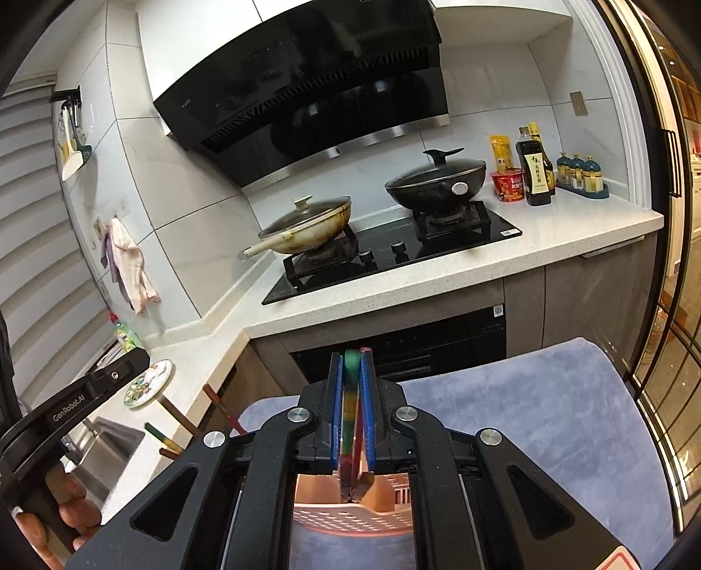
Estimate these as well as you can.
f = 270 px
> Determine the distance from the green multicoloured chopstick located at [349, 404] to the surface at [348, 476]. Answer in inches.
about 2.1 in
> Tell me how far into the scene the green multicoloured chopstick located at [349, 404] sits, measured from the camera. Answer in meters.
about 0.113 m
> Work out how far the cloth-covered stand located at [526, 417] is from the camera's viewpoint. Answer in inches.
about 10.9 in
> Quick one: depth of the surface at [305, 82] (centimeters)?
about 60.4 cm
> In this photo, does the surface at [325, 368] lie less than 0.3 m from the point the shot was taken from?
no
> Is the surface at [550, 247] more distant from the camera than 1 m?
no
